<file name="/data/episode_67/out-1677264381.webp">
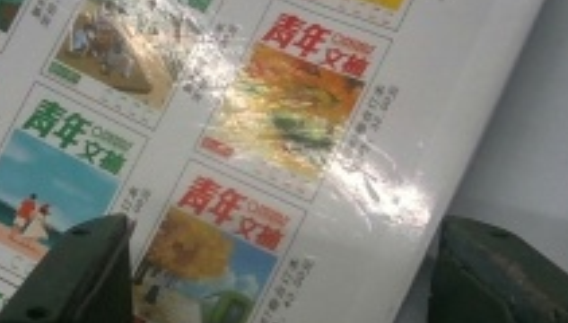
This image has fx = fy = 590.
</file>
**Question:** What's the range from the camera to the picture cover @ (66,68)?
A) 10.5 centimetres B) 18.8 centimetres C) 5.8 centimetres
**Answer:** A) 10.5 centimetres

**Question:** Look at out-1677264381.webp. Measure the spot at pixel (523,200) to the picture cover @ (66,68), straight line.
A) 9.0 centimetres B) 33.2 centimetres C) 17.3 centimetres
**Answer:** A) 9.0 centimetres

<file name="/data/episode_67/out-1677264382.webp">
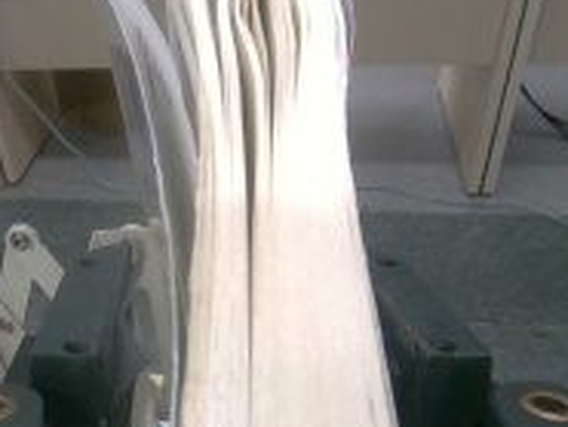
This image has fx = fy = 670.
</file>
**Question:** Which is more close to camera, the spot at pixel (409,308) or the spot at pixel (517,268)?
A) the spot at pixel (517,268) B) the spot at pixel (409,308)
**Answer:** B) the spot at pixel (409,308)

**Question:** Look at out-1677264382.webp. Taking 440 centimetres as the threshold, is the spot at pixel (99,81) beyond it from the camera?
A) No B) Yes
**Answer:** A) No

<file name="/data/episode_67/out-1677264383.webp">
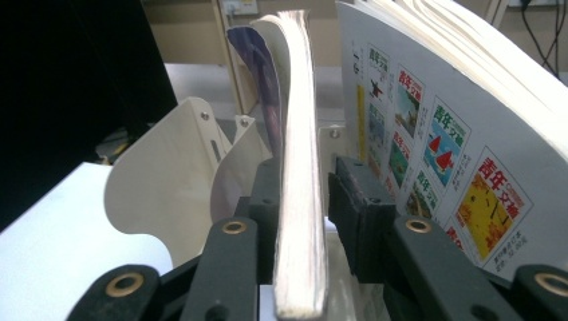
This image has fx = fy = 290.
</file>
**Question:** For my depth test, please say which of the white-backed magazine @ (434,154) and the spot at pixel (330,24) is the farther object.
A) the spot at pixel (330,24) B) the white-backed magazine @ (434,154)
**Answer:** A) the spot at pixel (330,24)

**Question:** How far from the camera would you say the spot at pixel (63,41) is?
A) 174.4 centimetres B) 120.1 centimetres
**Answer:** B) 120.1 centimetres

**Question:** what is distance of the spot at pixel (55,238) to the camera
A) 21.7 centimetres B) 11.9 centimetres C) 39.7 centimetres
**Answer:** C) 39.7 centimetres

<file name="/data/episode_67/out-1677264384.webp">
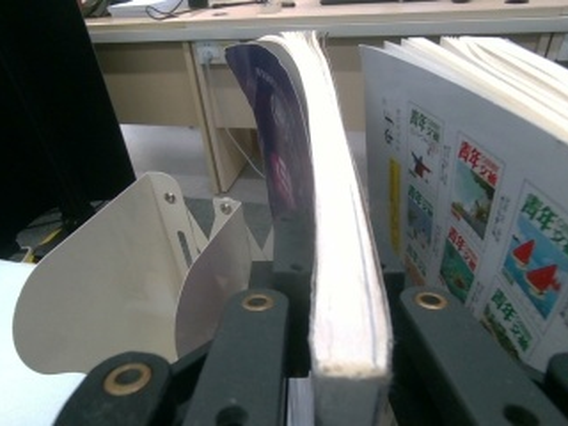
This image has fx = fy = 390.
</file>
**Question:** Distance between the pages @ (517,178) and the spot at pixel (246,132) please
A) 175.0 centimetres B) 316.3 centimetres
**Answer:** A) 175.0 centimetres

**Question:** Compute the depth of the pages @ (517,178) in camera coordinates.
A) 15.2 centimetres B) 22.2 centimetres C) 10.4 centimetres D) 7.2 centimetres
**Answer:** C) 10.4 centimetres

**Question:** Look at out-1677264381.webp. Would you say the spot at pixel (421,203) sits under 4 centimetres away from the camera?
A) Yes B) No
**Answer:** B) No

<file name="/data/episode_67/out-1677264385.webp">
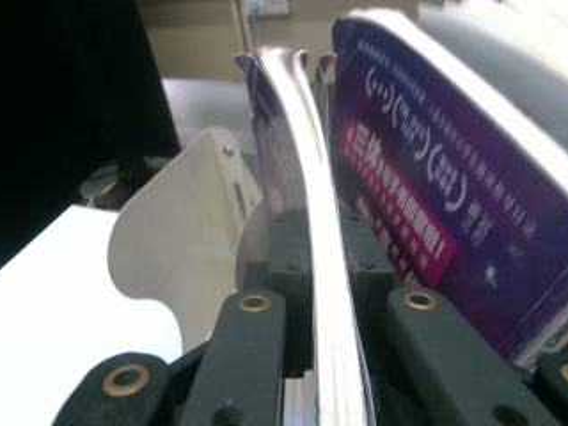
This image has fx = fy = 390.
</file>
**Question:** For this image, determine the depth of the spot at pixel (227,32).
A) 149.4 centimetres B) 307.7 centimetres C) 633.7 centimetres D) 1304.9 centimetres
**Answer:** A) 149.4 centimetres

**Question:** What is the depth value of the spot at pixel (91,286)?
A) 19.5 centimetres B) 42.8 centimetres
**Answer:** B) 42.8 centimetres

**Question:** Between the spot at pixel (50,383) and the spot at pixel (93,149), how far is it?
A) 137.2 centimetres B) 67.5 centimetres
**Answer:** A) 137.2 centimetres

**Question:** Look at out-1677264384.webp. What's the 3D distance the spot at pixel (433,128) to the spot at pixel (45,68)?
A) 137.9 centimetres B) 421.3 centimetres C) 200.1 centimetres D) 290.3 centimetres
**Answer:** A) 137.9 centimetres

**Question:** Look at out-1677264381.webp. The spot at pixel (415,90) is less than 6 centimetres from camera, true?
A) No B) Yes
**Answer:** A) No

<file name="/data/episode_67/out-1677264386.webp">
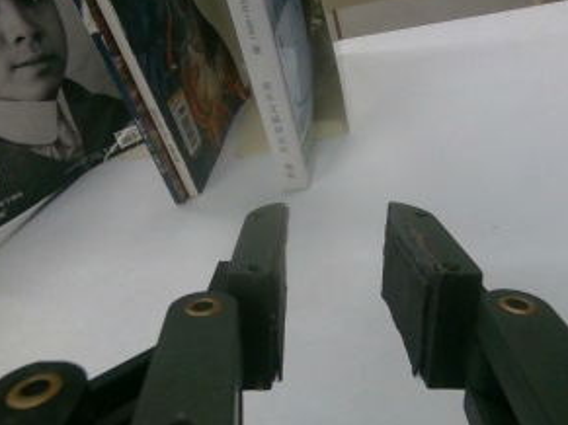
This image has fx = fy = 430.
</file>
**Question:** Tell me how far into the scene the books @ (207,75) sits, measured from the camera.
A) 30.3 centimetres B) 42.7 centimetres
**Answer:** A) 30.3 centimetres

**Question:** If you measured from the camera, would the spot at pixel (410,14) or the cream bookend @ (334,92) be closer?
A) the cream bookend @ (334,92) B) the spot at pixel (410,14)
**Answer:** A) the cream bookend @ (334,92)

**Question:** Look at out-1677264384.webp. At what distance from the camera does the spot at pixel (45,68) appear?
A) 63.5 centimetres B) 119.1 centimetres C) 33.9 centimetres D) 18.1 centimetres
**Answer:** B) 119.1 centimetres

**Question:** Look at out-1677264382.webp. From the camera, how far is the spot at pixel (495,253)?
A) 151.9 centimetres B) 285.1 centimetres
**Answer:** A) 151.9 centimetres

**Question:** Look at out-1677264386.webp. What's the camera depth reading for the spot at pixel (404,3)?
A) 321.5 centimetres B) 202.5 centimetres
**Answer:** B) 202.5 centimetres

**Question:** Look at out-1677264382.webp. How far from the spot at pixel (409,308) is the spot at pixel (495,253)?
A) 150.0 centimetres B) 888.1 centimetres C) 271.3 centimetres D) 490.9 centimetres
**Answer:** A) 150.0 centimetres

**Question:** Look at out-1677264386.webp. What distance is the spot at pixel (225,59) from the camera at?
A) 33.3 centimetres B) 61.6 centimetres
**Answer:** A) 33.3 centimetres

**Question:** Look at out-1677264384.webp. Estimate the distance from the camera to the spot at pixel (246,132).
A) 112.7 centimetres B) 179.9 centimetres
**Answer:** B) 179.9 centimetres

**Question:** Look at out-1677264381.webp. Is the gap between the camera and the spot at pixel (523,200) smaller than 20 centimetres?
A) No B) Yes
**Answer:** B) Yes

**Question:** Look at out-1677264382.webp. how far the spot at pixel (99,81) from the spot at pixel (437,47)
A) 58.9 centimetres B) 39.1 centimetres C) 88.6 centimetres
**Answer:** C) 88.6 centimetres

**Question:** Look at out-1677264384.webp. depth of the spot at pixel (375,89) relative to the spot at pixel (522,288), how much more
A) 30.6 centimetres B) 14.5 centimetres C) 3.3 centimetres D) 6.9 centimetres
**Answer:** D) 6.9 centimetres

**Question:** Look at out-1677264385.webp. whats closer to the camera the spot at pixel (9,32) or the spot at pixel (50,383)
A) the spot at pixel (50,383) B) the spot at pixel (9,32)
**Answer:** A) the spot at pixel (50,383)

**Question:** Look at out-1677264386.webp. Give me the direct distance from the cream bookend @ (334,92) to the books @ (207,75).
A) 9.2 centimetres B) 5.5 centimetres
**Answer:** A) 9.2 centimetres

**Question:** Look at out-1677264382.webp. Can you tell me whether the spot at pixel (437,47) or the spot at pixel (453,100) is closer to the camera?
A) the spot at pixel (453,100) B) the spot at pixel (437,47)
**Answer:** B) the spot at pixel (437,47)

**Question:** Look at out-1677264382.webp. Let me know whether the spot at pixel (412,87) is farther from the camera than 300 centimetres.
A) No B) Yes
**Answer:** A) No

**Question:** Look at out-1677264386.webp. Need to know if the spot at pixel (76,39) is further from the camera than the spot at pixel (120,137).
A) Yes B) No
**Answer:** B) No

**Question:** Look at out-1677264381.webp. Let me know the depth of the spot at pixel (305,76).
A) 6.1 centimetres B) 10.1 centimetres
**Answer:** B) 10.1 centimetres

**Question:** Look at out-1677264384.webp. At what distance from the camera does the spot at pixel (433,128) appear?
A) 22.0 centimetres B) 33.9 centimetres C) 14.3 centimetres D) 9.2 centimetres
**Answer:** C) 14.3 centimetres

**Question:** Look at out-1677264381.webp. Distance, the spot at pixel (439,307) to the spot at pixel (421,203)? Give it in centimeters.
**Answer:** 1.7 centimetres

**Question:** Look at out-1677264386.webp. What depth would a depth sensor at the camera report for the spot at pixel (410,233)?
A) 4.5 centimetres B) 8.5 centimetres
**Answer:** B) 8.5 centimetres

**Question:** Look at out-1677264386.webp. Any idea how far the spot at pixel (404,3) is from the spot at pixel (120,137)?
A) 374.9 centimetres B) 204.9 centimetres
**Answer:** B) 204.9 centimetres

